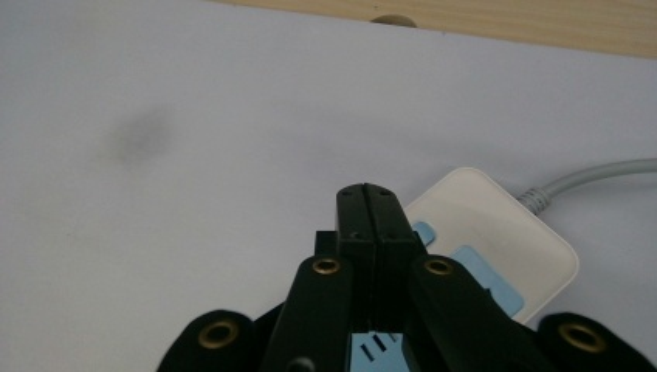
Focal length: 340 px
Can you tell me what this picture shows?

A black robotic gripper with closed jaws hovers over a white and light blue electrical device with a grey cord, on a pale surface with a strip of wood-coloured surface at the top.

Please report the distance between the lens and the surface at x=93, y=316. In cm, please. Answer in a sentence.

The image puts the surface at x=93, y=316 at a depth of 20.6 cm.

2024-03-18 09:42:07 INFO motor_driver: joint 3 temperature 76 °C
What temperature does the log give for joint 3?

76 °C

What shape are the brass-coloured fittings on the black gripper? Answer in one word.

Round

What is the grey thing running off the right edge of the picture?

A grey cable

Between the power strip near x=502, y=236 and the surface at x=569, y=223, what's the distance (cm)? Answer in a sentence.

Taking depth into account, the power strip near x=502, y=236 and the surface at x=569, y=223 are 4.8 cm apart.

